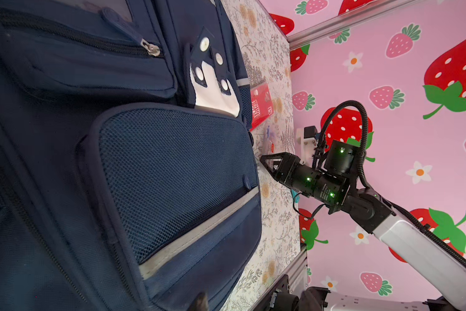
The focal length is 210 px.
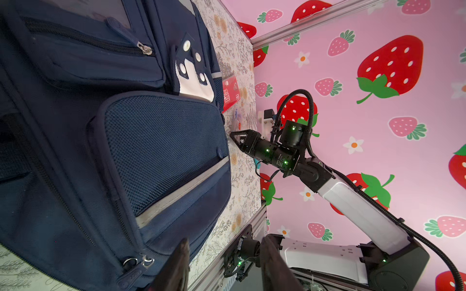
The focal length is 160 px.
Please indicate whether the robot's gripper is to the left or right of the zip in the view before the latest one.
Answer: Right
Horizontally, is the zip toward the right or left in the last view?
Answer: Left
